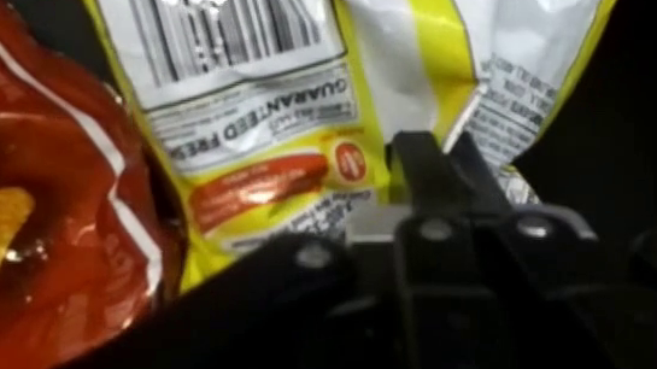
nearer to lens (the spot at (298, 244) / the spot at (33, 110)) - The spot at (298, 244)
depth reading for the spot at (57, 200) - 7 inches
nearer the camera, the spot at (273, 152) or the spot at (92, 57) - The spot at (273, 152)
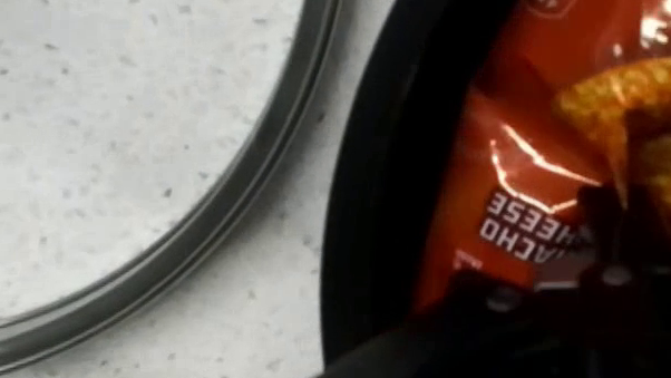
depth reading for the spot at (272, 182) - 9 inches
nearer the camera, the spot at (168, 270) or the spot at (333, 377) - The spot at (333, 377)
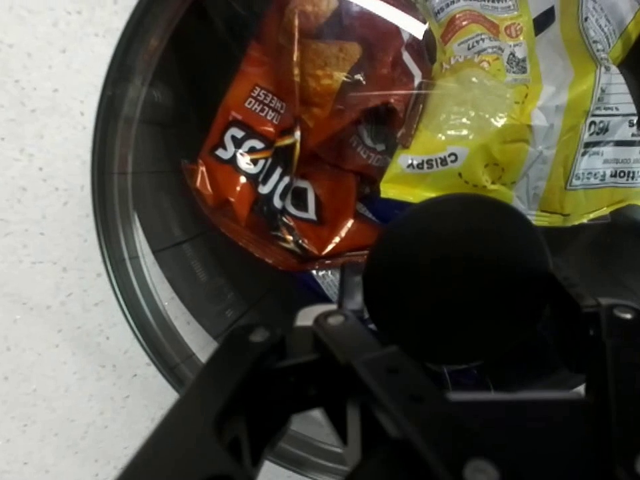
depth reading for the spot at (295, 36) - 8 inches
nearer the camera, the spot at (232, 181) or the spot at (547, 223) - The spot at (547, 223)
